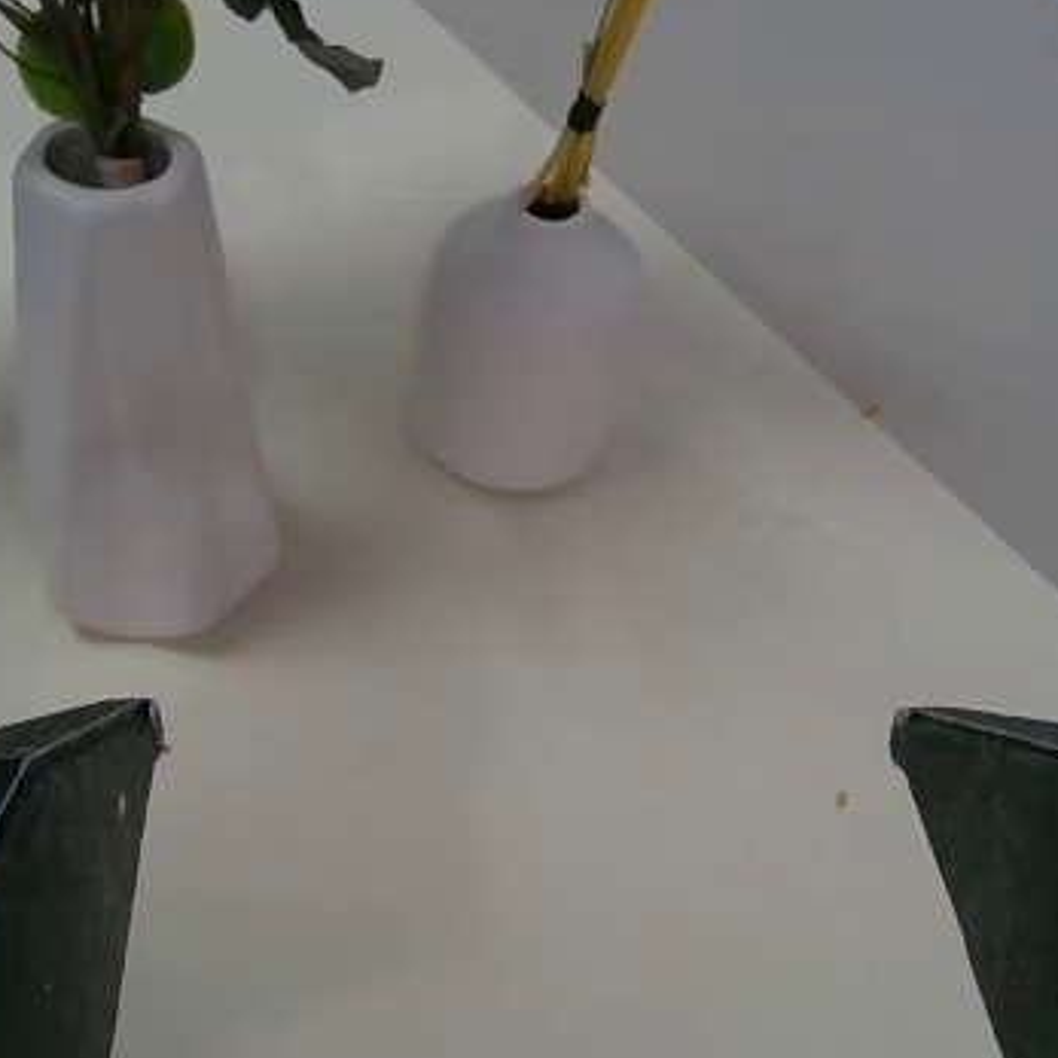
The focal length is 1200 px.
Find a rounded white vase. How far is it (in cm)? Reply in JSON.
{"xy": [150, 504], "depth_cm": 30.9}
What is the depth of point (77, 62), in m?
0.249
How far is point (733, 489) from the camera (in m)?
0.416
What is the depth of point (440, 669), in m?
0.357
